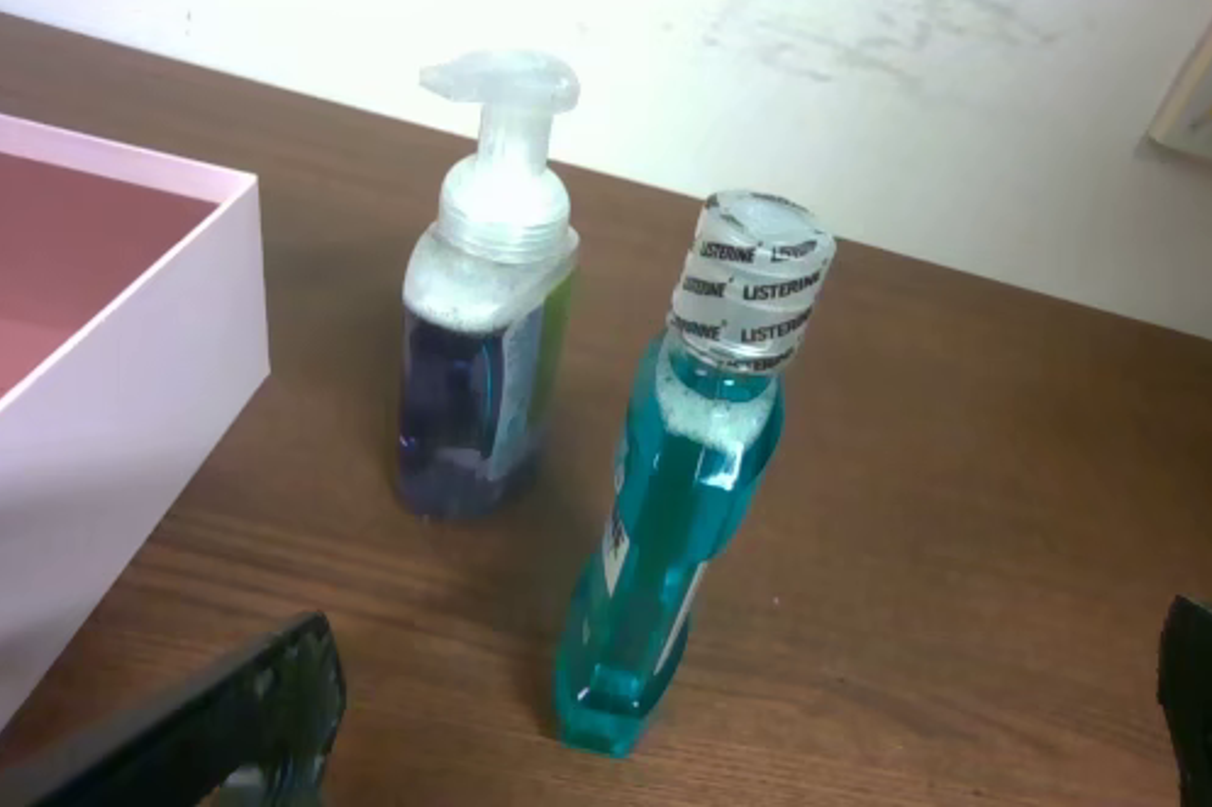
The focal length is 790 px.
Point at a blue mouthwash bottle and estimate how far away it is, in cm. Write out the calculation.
Location: (703, 430)
Edges: (616, 454), (752, 494)
Size in pixels = √((752 - 616)² + (494 - 454)²) = 142 px
True size ≈ 3.6 cm
Distance from the camera = focal length · true size / size in pixels = 790 · 3.6 / 142 = 20.0 cm
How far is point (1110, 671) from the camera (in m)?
0.34
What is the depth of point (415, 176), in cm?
52.1
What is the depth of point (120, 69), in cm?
52.8
